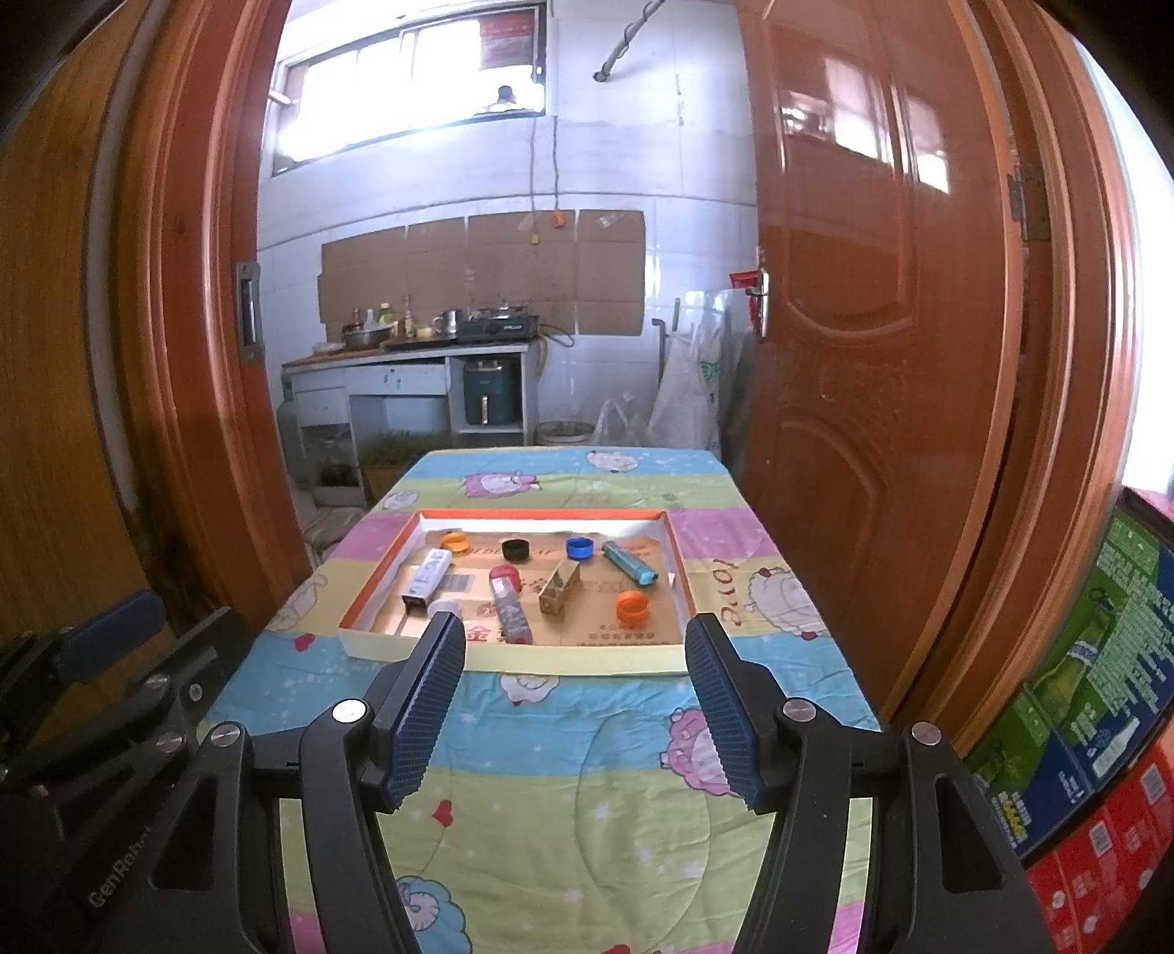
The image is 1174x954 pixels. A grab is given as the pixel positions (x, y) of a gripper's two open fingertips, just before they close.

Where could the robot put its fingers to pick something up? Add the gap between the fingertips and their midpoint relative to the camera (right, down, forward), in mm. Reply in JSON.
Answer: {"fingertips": [[531, 589], [589, 596]], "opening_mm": 57, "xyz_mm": [-18, 85, 423]}

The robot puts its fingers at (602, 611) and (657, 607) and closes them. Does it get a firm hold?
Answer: Yes

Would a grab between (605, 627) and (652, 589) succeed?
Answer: No

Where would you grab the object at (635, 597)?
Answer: [[602, 609], [659, 613]]

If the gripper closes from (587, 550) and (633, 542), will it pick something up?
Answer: No

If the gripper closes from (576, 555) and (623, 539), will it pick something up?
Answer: No

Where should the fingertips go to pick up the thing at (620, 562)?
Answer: [[605, 574], [653, 563]]

